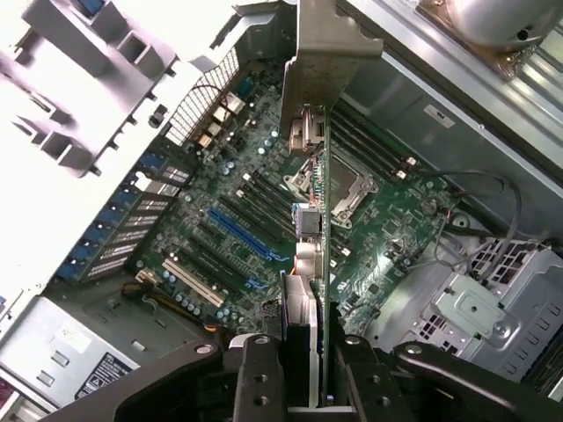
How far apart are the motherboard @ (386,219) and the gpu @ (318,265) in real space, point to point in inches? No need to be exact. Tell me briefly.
Just about 13 inches.

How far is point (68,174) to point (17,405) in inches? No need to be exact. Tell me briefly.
Close to 12 inches.

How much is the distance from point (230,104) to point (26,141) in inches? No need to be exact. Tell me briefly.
~11 inches

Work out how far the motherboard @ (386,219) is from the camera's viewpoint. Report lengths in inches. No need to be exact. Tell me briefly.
I'd say 17 inches.

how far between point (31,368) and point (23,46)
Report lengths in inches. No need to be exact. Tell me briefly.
~15 inches

